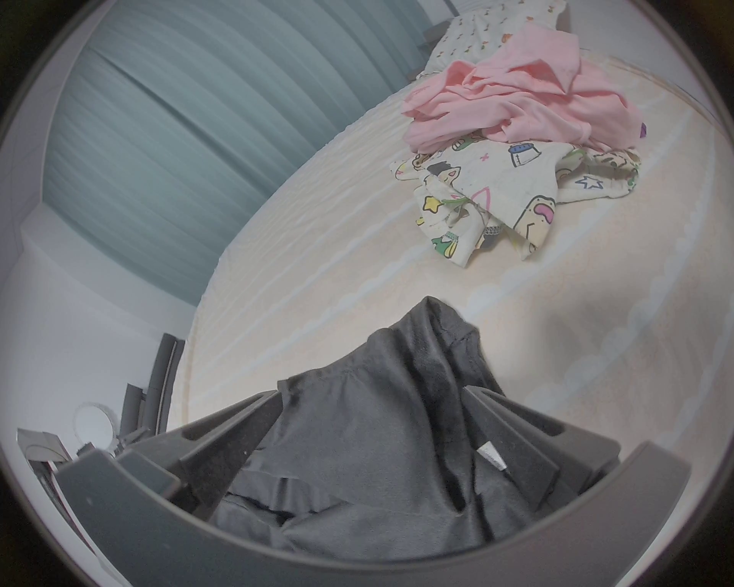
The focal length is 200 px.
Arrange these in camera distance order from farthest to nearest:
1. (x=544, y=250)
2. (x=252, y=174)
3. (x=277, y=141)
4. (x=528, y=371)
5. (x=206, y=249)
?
1. (x=206, y=249)
2. (x=252, y=174)
3. (x=277, y=141)
4. (x=544, y=250)
5. (x=528, y=371)

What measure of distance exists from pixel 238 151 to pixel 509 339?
1.619 metres

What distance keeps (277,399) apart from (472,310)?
135 mm

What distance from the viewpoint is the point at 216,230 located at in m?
1.367

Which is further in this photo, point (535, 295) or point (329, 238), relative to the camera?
point (329, 238)

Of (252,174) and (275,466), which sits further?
(252,174)

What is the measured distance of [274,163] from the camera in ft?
3.692

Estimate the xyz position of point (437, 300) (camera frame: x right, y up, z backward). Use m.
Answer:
(0.052, -0.005, -0.142)

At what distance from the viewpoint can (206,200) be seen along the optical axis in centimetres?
116.4

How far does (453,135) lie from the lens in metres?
0.150

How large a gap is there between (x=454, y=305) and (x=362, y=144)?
54.8cm

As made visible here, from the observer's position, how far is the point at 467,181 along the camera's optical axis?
5.12 inches

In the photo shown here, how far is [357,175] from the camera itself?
371 mm

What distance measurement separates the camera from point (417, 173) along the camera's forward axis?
24.6 cm

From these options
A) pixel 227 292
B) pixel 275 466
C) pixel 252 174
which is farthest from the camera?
pixel 252 174

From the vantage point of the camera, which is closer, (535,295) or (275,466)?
(535,295)

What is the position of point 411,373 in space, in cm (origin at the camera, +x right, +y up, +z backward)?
(3.0, -5.5, -12.9)

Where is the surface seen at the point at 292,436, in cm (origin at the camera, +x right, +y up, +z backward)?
(-7.6, -14.4, -16.6)

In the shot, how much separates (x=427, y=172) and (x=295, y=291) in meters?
0.237

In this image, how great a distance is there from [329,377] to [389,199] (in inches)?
9.24

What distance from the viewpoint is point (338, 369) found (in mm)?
172

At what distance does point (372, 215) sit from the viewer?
0.867 feet

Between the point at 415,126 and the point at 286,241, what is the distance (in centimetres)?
34.3
